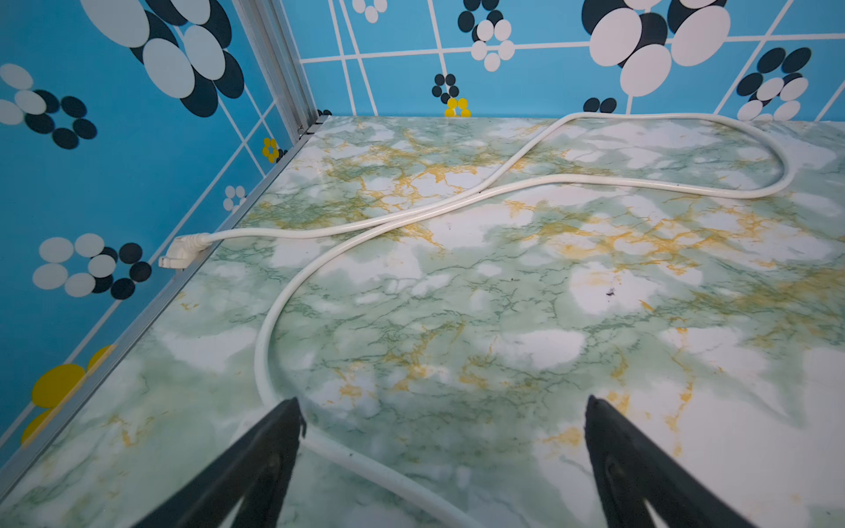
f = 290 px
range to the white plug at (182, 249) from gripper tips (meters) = 0.304
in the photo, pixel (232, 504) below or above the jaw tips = below
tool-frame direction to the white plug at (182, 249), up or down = down
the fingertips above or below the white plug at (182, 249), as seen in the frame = below
